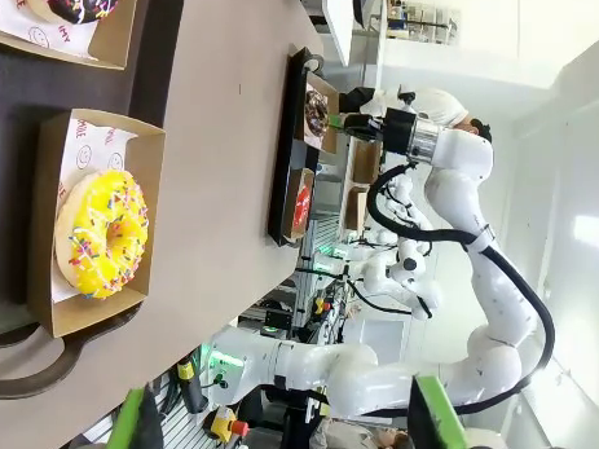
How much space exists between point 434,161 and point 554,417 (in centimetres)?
316.6

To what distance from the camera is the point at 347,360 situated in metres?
1.033

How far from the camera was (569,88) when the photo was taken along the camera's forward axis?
3883mm

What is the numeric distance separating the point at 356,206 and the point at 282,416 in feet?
6.046

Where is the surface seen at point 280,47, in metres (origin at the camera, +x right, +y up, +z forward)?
(-0.035, 0.329, 0.828)

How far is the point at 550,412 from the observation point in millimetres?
3154

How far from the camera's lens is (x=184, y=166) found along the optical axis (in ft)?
1.696

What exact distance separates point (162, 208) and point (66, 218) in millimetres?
197

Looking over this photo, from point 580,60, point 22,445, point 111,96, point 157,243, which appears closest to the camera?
point 22,445

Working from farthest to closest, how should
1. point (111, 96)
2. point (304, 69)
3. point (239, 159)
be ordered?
point (304, 69) > point (239, 159) > point (111, 96)

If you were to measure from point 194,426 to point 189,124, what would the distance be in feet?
2.566

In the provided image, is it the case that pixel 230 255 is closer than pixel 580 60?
Yes

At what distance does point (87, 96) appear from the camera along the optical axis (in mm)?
322

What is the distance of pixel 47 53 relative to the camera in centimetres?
24.4

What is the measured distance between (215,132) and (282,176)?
12.07 inches

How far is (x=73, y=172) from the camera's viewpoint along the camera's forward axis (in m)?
0.305

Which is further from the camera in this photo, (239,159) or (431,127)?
(431,127)

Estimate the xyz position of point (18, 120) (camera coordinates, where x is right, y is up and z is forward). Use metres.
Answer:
(-0.177, 0.067, 0.255)

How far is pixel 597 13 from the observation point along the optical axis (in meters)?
3.419

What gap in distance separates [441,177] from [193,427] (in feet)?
2.576

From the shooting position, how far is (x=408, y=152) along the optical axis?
0.933 meters

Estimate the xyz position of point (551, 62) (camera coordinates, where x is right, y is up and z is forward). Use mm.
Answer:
(2396, 1552, 3848)

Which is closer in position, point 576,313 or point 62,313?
point 62,313
